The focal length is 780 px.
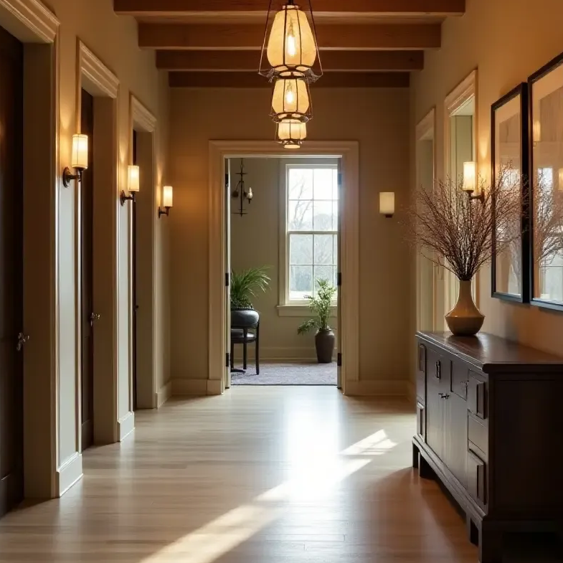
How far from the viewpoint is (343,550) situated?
373 cm

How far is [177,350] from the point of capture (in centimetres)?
840

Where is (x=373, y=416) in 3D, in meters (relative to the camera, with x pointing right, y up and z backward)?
(0.83, -1.21, -7.09)

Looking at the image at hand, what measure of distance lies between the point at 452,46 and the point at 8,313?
403cm

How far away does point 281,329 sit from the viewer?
1121 centimetres

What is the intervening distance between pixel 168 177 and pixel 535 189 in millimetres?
4912

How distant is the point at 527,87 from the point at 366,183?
13.5ft

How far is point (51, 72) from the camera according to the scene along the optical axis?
4432 millimetres

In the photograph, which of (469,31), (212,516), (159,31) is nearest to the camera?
(212,516)

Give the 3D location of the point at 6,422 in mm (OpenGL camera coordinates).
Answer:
(-1499, -770, -4316)

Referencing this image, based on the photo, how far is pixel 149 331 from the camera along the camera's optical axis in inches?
287

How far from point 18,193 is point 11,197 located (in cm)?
9

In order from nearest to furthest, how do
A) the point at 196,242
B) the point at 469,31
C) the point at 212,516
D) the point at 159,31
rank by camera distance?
the point at 212,516 → the point at 469,31 → the point at 159,31 → the point at 196,242

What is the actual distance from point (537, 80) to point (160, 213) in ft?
14.6

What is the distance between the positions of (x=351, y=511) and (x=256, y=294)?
23.0 feet

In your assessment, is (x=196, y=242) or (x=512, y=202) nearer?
(x=512, y=202)

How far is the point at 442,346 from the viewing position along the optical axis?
444 cm

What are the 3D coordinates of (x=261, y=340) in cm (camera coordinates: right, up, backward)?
(-29, -84, -1123)

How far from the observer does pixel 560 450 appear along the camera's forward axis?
349cm

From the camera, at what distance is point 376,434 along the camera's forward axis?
6.32 metres

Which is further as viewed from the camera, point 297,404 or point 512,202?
point 297,404

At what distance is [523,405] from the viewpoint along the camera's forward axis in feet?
11.5

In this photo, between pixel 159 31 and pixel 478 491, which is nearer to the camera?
pixel 478 491
